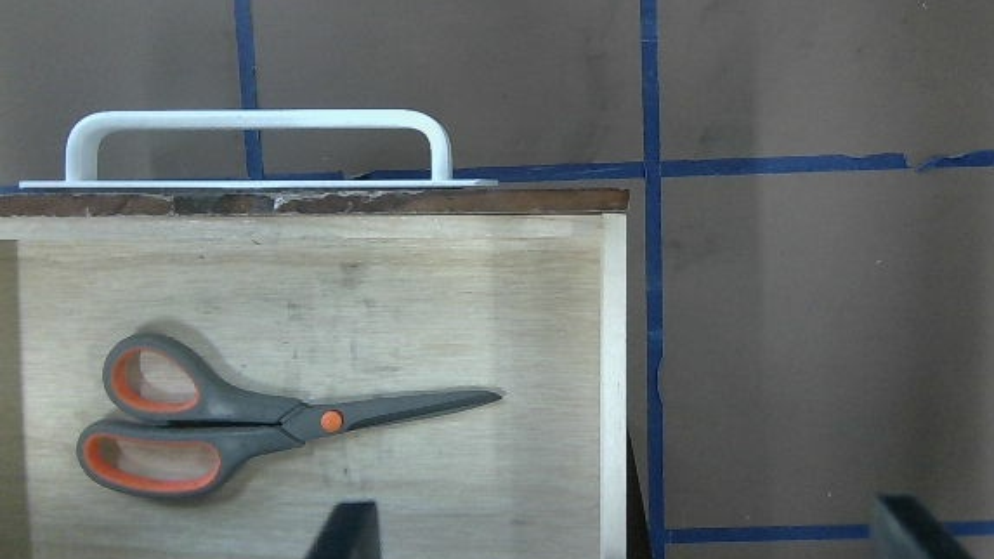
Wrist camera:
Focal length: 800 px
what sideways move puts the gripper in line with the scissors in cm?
Estimate: 18.4 cm to the left.
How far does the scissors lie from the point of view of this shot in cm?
Around 38.1 cm.
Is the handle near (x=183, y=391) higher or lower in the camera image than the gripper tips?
In the camera image, the handle near (x=183, y=391) appears higher than the gripper tips.
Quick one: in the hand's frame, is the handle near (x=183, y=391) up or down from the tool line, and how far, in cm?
Shift 4.6 cm down.
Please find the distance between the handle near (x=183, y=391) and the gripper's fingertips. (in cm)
About 30.1 cm straight-line.
